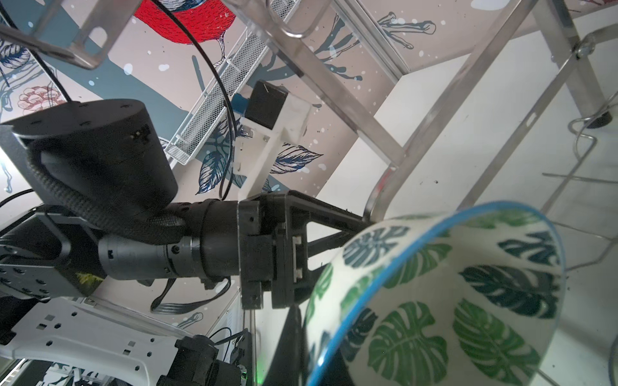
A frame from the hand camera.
Operator: Compute the depth of the point at 434,59 in camera coordinates. Give it in centimetres.
Robot: 53.9 cm
Operator: Compute the depth of the point at 484,341 in camera coordinates. Give it in centimetres.
Robot: 11.1 cm
Operator: Compute the depth of the point at 171,352 in camera coordinates. Give it in centimetres.
Robot: 35.4 cm
Operator: Compute the depth of the point at 90,361 in camera coordinates. Give it in centimetres.
Robot: 29.8 cm
Operator: Compute the depth of the point at 162,363 in camera coordinates. Give it in centimetres.
Robot: 34.0 cm
